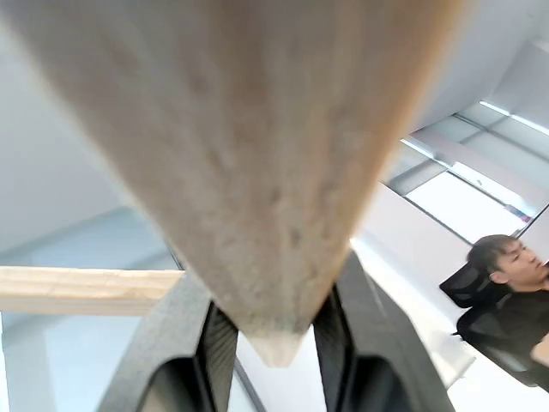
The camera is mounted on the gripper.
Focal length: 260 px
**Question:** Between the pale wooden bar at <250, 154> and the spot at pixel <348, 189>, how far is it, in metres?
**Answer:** 0.017 metres

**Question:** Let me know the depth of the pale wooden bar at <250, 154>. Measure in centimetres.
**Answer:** 3.8 centimetres

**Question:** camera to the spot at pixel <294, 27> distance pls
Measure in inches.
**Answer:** 1.2 inches

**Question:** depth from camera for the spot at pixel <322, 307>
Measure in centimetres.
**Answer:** 6.8 centimetres

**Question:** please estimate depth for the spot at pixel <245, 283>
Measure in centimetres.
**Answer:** 5.8 centimetres

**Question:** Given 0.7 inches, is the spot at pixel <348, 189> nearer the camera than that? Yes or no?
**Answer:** No

